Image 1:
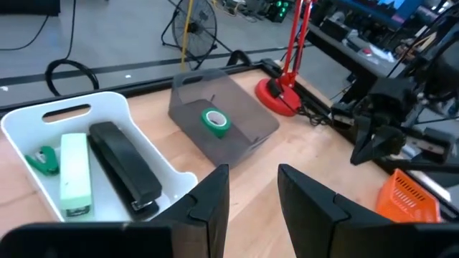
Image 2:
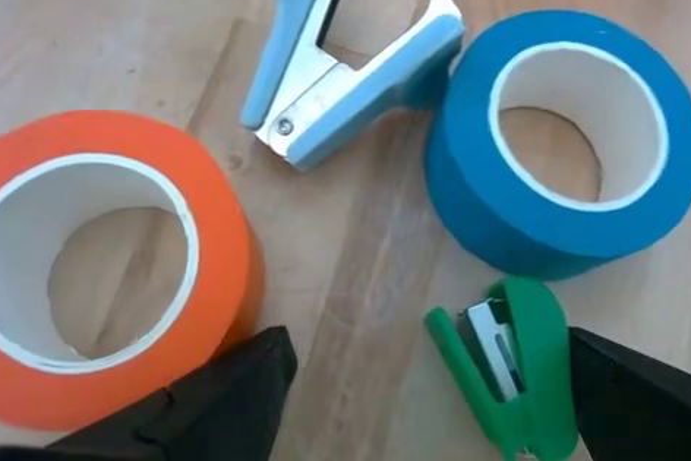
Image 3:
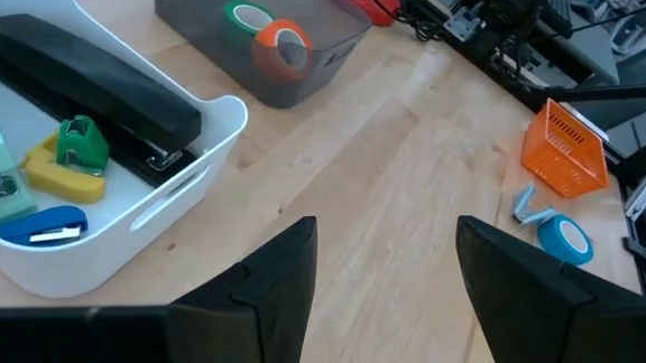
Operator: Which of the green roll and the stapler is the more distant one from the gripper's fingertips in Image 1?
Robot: The green roll.
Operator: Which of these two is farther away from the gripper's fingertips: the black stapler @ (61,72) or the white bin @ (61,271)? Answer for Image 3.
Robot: The black stapler.
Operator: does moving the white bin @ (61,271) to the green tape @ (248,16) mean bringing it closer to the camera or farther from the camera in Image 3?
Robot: Farther.
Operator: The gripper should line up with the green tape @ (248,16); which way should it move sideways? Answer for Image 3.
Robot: Left.
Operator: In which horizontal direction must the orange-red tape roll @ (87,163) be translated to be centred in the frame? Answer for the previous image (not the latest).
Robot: Right.
